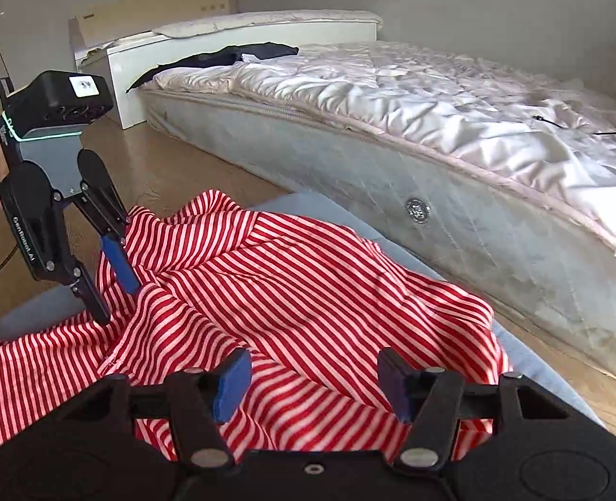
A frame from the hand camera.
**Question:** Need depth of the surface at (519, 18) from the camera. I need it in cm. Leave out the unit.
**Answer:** 149.5

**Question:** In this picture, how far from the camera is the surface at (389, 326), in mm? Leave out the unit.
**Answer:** 311

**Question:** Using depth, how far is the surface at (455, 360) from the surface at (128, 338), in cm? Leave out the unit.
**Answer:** 28.6

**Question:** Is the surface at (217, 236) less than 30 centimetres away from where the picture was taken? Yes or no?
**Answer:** No

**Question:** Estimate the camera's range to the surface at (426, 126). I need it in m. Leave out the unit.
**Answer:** 0.435

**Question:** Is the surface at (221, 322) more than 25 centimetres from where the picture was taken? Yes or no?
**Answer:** Yes

